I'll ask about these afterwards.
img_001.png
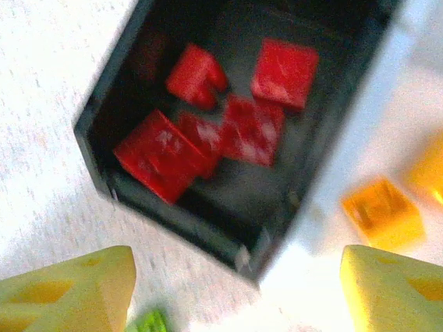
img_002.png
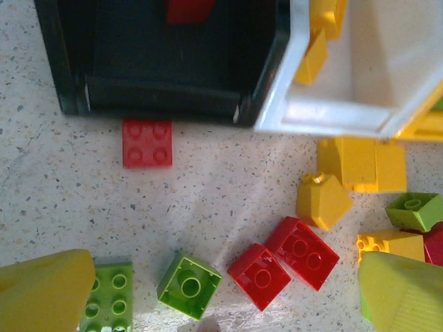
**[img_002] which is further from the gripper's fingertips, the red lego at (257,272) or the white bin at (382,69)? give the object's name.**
The white bin

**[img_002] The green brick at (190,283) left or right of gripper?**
Left

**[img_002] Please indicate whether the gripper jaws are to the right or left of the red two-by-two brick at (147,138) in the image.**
Right

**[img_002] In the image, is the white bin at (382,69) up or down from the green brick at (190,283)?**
Up

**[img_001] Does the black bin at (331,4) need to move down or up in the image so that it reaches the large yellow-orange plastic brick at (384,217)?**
Down

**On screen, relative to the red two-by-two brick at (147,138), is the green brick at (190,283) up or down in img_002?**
Down

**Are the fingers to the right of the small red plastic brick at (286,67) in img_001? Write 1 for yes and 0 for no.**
0

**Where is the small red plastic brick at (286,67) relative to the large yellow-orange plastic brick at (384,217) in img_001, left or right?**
Left

